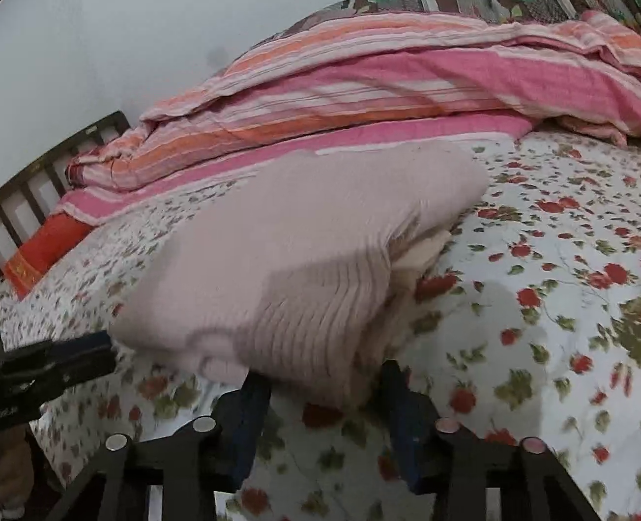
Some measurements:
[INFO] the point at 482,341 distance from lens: 11.1 cm
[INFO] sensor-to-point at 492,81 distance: 30.7 cm
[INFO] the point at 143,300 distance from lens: 16.3 cm
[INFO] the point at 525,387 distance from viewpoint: 8.9 cm
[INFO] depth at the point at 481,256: 15.5 cm
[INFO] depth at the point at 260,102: 47.1 cm
